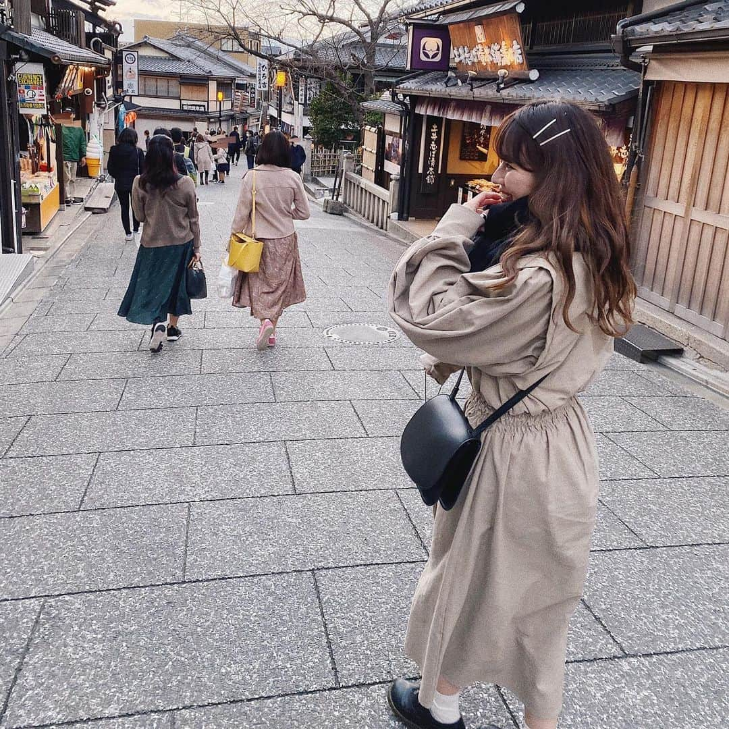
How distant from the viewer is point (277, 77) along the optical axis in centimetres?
3606

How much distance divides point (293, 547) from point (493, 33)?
11.9m

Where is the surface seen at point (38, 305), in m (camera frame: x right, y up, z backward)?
(-4.11, 0.75, -9.27)

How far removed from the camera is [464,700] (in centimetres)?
294

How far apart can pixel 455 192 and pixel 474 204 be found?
17657 mm

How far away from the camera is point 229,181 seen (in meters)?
35.1

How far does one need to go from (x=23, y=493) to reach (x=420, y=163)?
16.1 m

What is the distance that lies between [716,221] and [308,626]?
6366 millimetres

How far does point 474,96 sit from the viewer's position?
13.5m

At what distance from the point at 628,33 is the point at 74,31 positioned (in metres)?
21.2

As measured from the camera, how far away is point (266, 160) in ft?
23.1

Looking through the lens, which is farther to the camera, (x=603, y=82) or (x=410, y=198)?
(x=410, y=198)

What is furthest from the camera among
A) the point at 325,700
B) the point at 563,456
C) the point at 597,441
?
the point at 597,441

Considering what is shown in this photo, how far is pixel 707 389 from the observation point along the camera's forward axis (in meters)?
6.94

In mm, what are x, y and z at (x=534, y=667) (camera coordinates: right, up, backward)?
(562, -1004, -2430)

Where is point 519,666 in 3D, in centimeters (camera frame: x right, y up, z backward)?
(52, -102, -247)

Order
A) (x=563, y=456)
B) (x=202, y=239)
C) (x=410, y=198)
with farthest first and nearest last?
(x=410, y=198), (x=202, y=239), (x=563, y=456)

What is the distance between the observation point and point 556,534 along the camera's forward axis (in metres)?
2.32

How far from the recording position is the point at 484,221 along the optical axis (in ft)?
7.64

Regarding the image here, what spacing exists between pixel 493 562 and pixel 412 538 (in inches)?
70.1

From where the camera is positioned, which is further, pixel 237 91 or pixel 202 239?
pixel 237 91

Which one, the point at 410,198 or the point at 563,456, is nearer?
the point at 563,456

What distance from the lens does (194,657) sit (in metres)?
3.10
